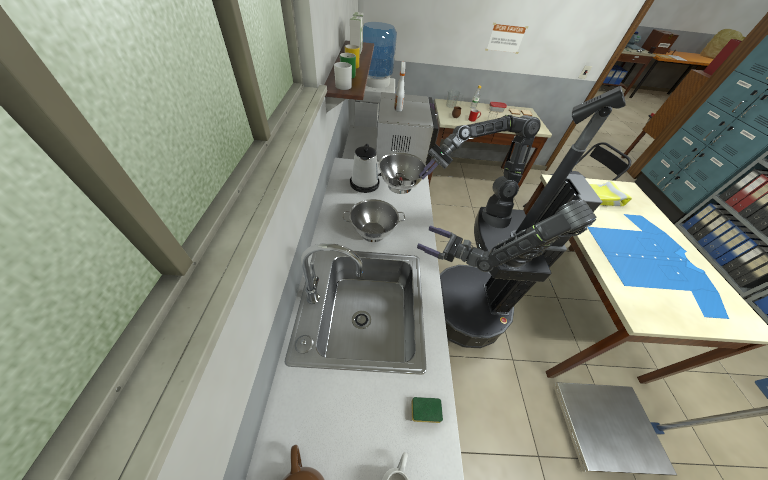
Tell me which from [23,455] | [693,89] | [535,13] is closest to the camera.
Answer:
[23,455]

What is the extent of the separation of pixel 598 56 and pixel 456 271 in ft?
8.534

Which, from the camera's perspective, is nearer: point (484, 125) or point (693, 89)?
point (484, 125)

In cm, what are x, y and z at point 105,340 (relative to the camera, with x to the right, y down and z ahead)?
(-43.4, 15.7, 42.4)

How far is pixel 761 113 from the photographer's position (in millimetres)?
2366

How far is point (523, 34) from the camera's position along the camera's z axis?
8.345ft

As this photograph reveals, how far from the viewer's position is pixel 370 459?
80.7cm

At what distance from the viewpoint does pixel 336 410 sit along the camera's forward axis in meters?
0.881

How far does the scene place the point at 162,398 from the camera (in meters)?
0.412

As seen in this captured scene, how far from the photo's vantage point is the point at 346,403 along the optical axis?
89.6cm

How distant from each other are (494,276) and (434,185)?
79.90 inches

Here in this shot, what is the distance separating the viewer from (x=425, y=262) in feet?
4.284

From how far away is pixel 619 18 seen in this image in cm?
243.4

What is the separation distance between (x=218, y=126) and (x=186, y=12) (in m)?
0.217

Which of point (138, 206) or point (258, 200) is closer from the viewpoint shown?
point (138, 206)

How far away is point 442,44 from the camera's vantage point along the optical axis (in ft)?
8.610

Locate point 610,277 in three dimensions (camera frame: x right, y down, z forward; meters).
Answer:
(1.230, 0.204, 1.479)

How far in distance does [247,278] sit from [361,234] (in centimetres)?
65.6

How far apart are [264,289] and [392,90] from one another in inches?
77.43

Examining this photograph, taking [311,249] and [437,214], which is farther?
[437,214]

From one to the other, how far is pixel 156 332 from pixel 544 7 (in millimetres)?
3439

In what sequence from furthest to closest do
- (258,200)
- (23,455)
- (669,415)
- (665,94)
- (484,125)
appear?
(665,94) → (669,415) → (484,125) → (258,200) → (23,455)

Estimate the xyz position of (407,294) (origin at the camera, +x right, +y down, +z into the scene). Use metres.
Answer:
(0.112, 0.260, 1.299)
